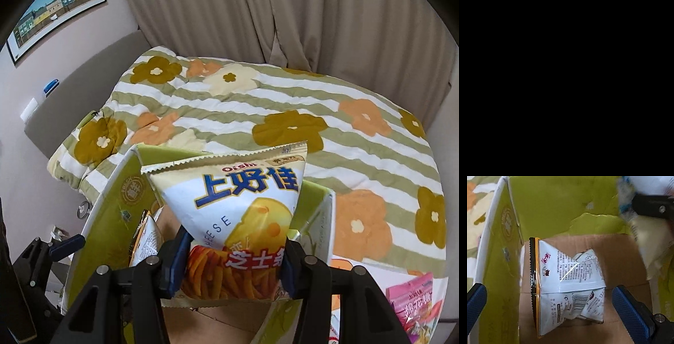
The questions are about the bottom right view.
Depth estimate for the green cardboard box near (497, 249), please.
=> about 0.145 m
does the spot at pixel (673, 239) exceed 0.048 m in distance from the camera
(yes/no)
=> yes
Compare the depth of the spot at pixel (631, 311) and the spot at pixel (645, 285). Which is farther?
=> the spot at pixel (645, 285)
please estimate depth for the spot at pixel (560, 224)
=> about 0.246 m
Compute the depth of the spot at pixel (572, 228) in camera coordinates.
=> about 0.258 m
what depth is the spot at pixel (527, 314) at
=> about 0.212 m
How far from the camera would you say the spot at pixel (506, 302) is?
=> about 0.164 m
Tell me the distance between the spot at pixel (506, 302) and the green cardboard box near (497, 249).
=> about 0.064 m
